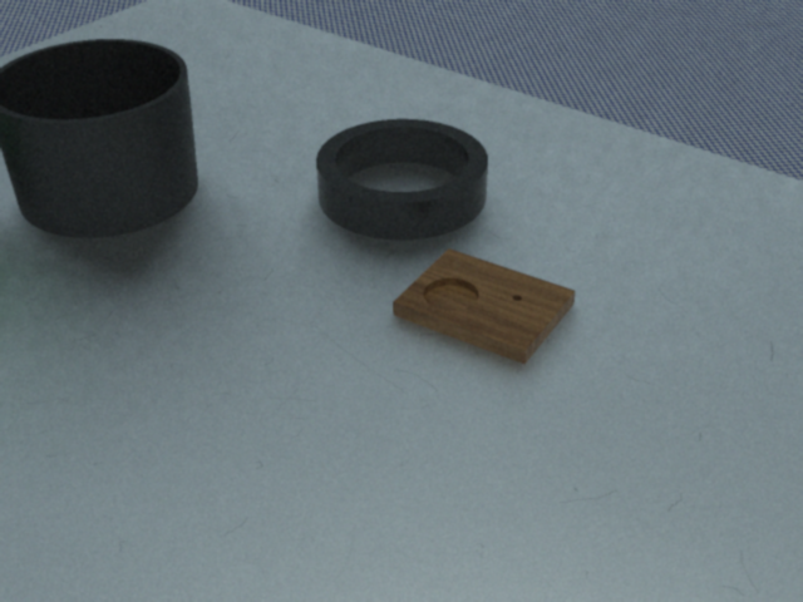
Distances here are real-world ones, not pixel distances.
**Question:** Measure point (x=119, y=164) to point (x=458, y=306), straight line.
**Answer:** 19.6 centimetres.

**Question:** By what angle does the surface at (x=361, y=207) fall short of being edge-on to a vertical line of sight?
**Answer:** 0°.

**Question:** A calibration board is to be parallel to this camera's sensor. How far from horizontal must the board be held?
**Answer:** 53°.

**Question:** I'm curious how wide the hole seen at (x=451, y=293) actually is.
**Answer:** 2.7 centimetres.

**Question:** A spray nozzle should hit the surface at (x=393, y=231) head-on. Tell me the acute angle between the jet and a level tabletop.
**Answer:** 0°.

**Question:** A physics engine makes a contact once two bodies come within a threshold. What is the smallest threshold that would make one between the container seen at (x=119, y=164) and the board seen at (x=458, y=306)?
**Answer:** 15.6 centimetres.

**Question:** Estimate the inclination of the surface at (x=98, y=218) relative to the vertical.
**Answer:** 3°.

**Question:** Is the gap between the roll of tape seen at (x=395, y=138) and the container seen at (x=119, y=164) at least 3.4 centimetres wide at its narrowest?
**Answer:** Yes.

